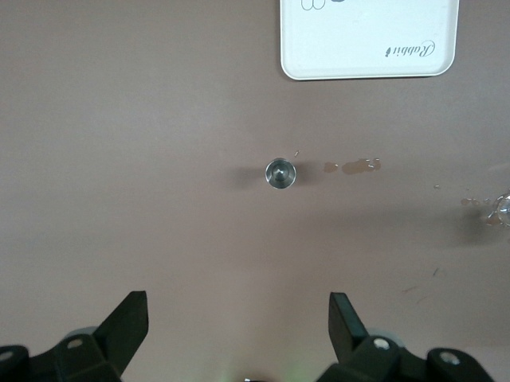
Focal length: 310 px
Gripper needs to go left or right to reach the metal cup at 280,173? right
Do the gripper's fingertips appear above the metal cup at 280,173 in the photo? no
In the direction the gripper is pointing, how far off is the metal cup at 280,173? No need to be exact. 13 in
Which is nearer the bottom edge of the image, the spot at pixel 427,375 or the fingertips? the spot at pixel 427,375
